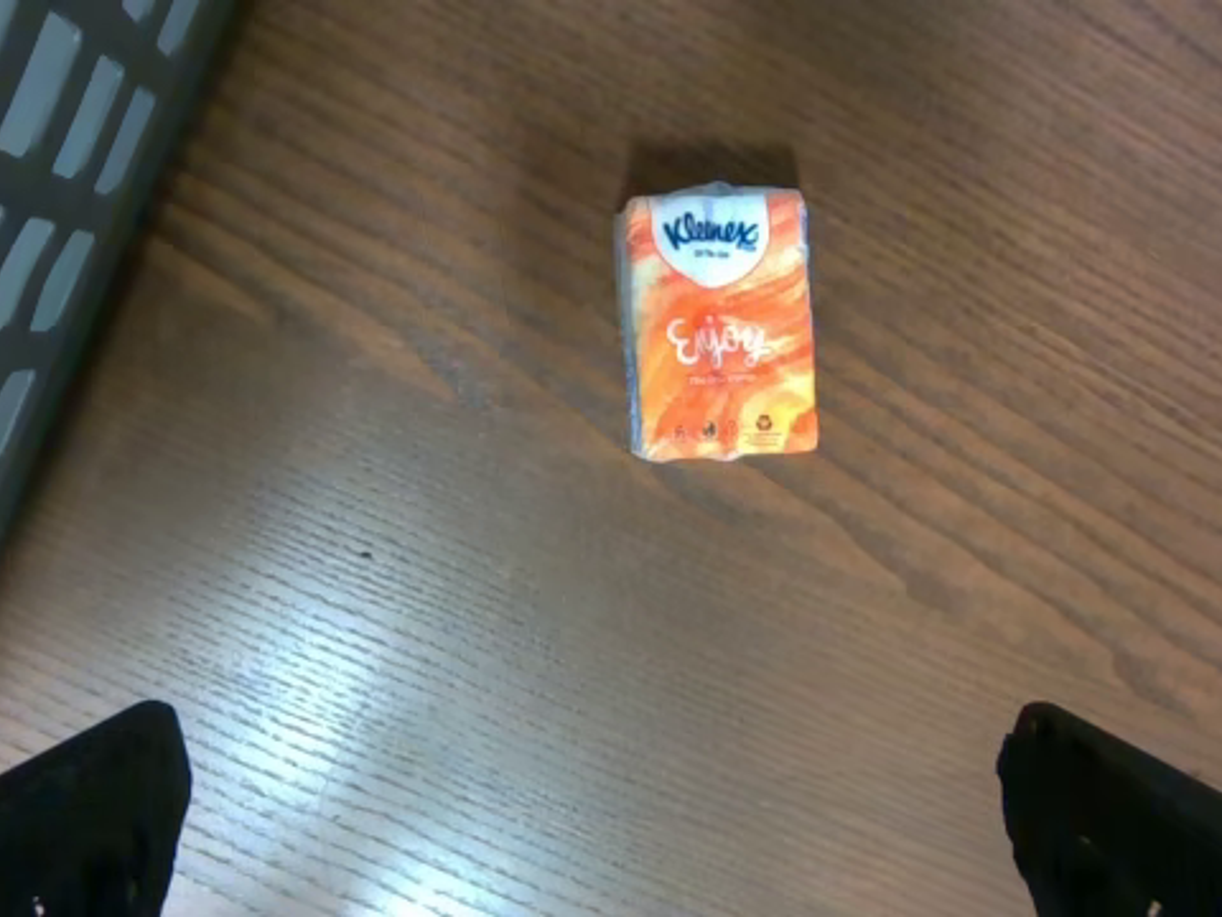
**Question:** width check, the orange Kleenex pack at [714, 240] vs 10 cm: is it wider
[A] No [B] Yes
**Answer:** A

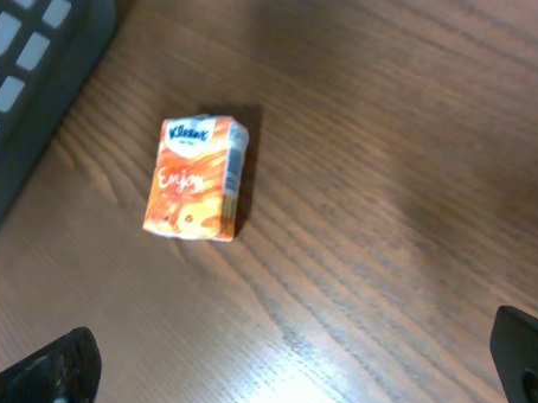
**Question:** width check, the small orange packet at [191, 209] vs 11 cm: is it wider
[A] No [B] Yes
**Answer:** A

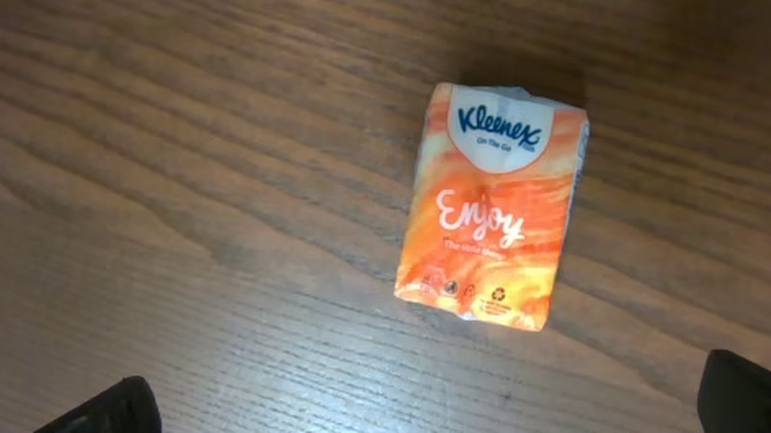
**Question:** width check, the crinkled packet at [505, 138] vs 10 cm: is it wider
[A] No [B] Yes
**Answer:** A

